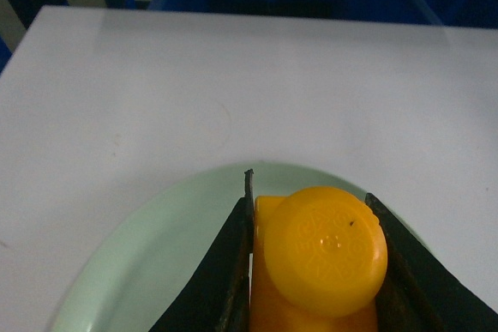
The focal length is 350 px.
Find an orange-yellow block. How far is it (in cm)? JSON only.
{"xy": [320, 254], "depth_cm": 6.9}
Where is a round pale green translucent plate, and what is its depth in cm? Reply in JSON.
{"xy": [144, 263], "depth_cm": 17.6}
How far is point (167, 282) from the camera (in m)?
0.172
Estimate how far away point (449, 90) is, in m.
0.275
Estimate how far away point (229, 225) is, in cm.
8.5
